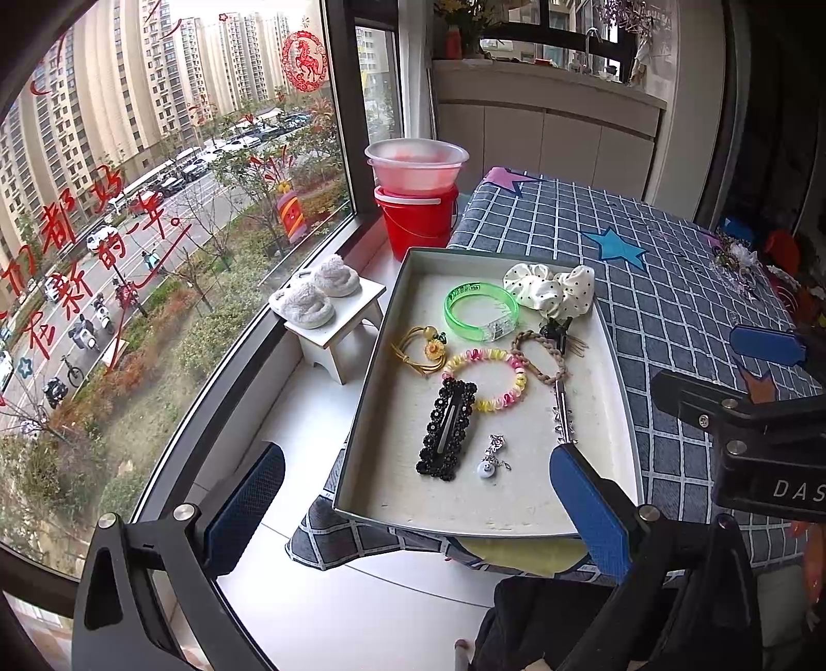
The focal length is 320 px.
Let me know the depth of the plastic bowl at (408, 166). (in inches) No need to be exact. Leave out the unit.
38
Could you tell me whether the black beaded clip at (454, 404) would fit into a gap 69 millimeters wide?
yes
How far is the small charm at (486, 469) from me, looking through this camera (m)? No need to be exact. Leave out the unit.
0.21
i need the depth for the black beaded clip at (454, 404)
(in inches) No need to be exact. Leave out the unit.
10
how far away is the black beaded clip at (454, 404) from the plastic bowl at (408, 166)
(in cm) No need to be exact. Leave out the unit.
98
